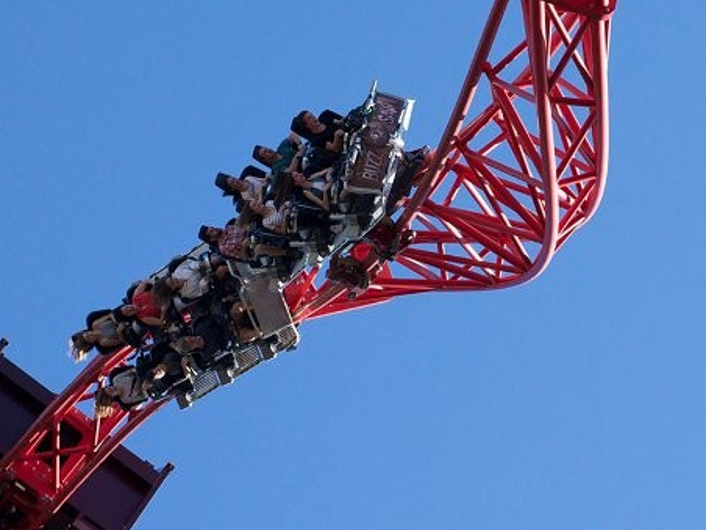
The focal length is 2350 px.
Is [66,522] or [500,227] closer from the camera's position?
[500,227]

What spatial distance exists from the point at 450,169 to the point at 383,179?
806 mm

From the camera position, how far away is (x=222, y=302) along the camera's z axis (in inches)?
939

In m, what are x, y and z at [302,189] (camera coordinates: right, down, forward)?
(-0.49, -0.72, 22.69)

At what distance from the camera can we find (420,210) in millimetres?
23129

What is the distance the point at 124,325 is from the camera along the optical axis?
79.9ft

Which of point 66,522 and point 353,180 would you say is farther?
point 66,522

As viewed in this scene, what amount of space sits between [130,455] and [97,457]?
1.40 meters

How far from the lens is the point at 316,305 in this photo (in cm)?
2440

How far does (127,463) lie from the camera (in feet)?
89.6

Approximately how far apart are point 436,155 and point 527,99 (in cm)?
187

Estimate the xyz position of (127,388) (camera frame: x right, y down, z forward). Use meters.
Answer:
(-2.38, 1.30, 24.79)

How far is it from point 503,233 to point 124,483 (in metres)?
6.70

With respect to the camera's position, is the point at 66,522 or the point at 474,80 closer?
the point at 474,80

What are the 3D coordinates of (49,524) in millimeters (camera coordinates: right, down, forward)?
(-3464, 2957, 26796)

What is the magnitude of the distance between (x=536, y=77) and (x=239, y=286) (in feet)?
16.0

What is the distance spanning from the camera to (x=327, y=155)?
2283 centimetres

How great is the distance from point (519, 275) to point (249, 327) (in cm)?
280

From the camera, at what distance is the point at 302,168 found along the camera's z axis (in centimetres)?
2298

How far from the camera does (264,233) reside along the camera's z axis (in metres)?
23.0

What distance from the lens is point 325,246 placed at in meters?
22.8
